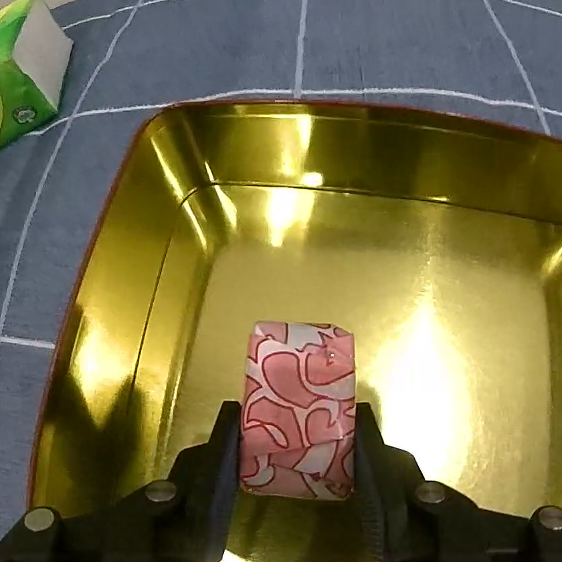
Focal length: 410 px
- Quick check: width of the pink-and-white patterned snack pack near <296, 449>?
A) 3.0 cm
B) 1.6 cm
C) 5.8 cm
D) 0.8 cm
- A) 3.0 cm
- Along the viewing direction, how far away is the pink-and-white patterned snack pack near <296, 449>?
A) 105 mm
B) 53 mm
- A) 105 mm
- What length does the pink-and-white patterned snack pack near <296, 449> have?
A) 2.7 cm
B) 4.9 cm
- B) 4.9 cm
